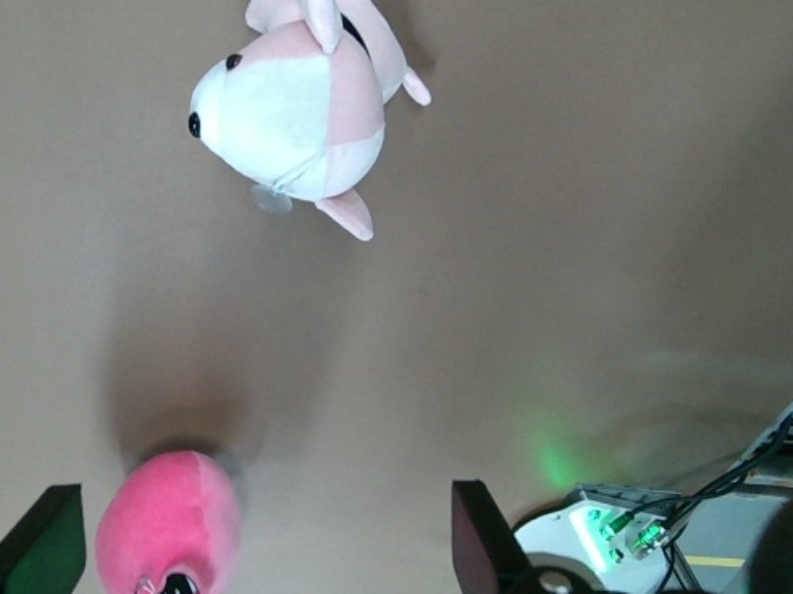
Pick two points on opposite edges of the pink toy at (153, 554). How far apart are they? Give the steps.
Physical size ~ 14.7 cm
Edge pixels: (102, 580), (238, 512)
Size in the image = sqrt((238 - 102)**2 + (580 - 512)**2) = 152 px
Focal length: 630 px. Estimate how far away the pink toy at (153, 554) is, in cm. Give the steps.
Depth = focal length * physical size / size in the image = 630 * 14.7 / 152 = 60.9 cm
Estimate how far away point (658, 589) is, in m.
0.860
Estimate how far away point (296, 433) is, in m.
0.714
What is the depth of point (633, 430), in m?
0.750
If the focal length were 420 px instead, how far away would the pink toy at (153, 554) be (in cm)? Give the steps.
Depth = focal length * physical size / size in the image = 420 * 14.7 / 152 = 40.6 cm
